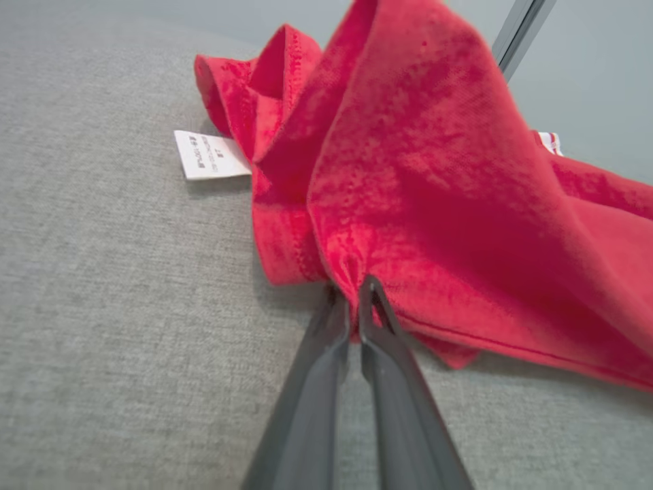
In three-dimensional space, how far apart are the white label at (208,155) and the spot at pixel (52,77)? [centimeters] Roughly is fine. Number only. 12
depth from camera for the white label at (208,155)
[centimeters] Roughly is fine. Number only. 16
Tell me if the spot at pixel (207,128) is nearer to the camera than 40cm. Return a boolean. true
